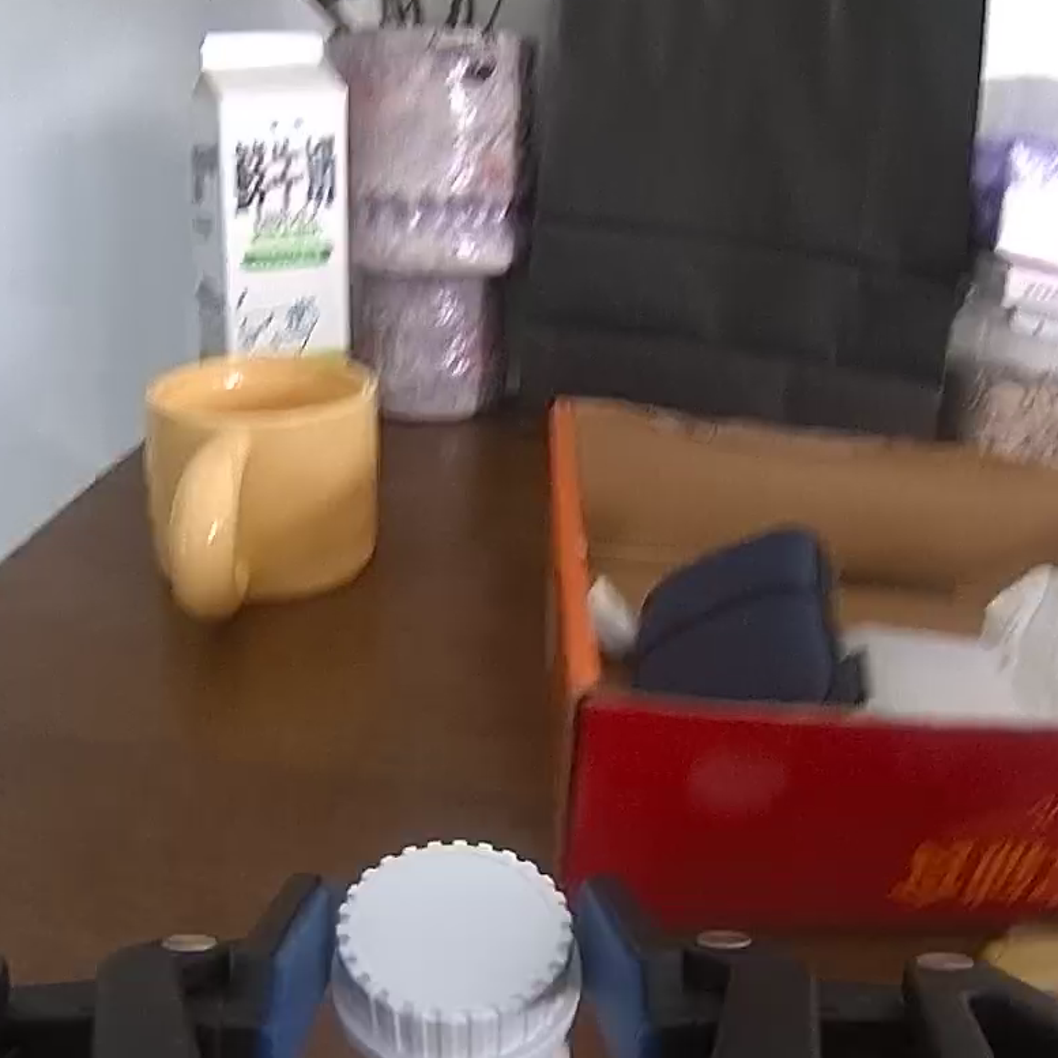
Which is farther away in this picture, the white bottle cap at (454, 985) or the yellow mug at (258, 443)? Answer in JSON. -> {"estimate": "yellow mug"}
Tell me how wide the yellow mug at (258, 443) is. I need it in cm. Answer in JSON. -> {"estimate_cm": 9.2}
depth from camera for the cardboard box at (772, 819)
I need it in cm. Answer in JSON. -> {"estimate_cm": 22.8}
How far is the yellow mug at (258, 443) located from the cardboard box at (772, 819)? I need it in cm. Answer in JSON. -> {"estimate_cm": 23.4}
